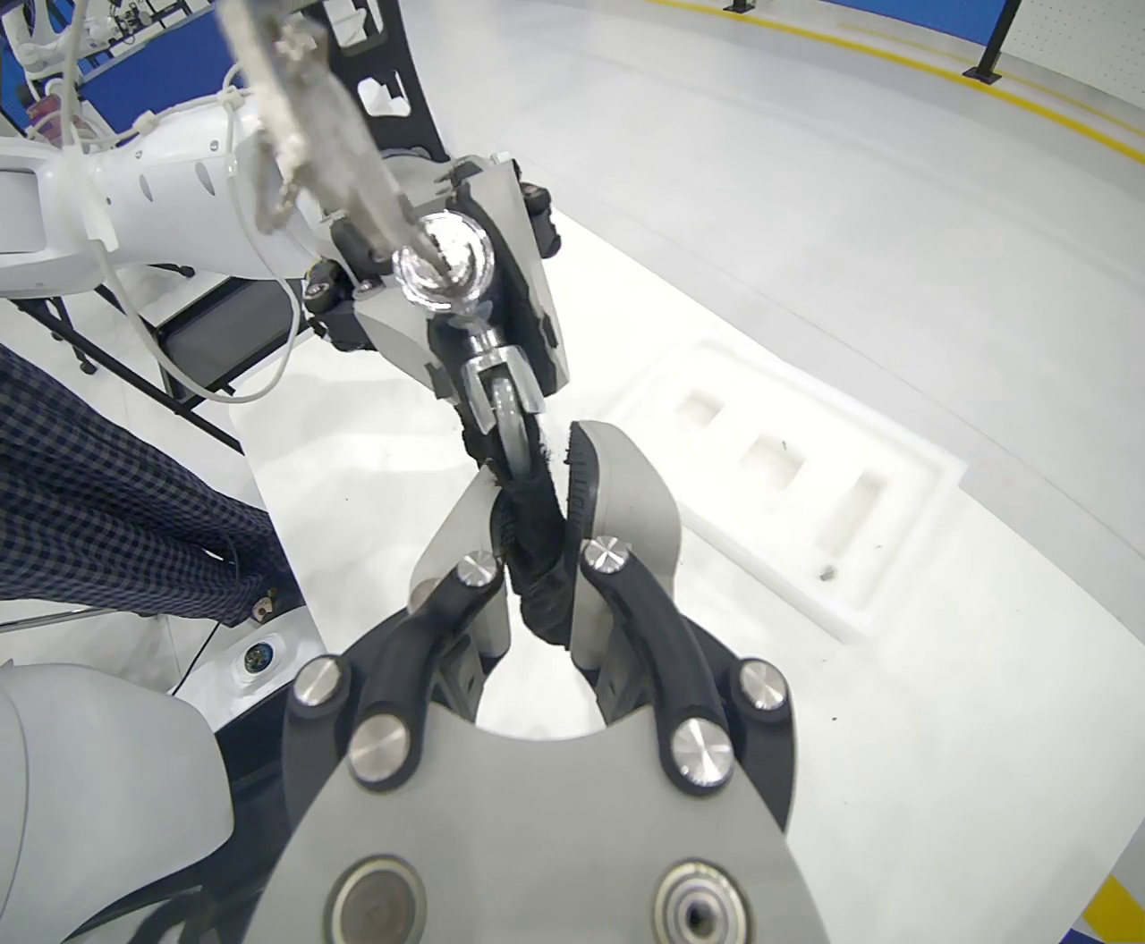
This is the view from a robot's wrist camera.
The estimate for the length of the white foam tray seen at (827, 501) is 31.0cm.
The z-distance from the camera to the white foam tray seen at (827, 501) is 39.3cm.
